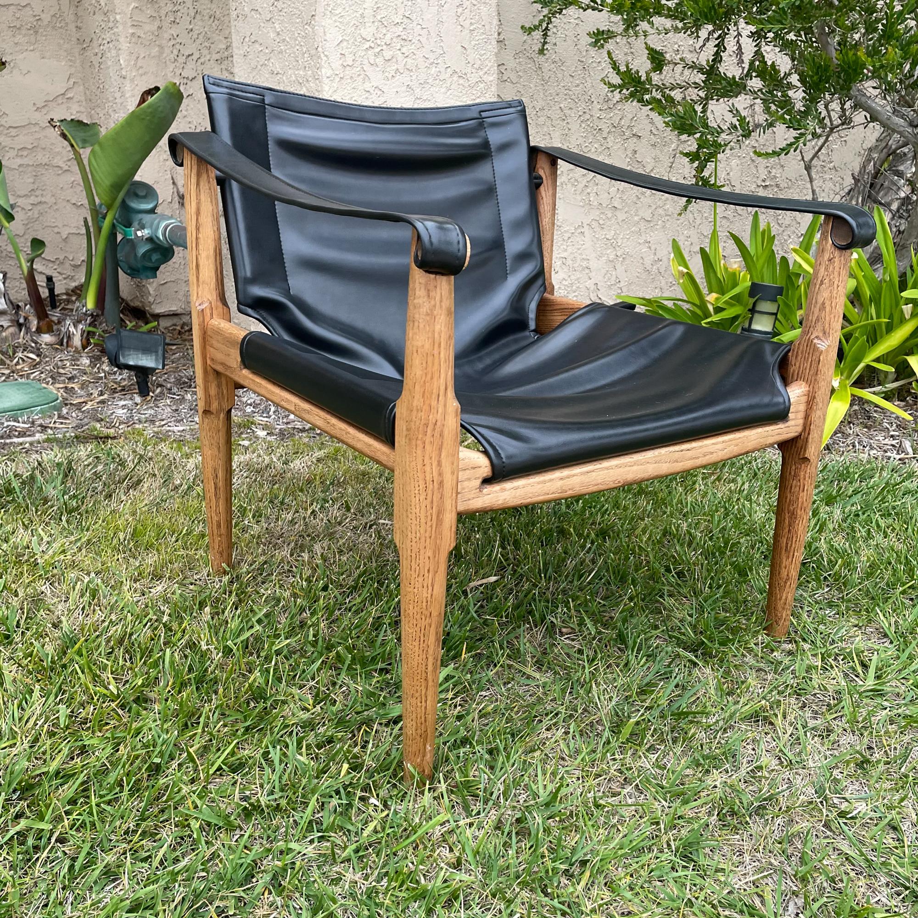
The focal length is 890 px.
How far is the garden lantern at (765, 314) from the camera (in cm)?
244.3
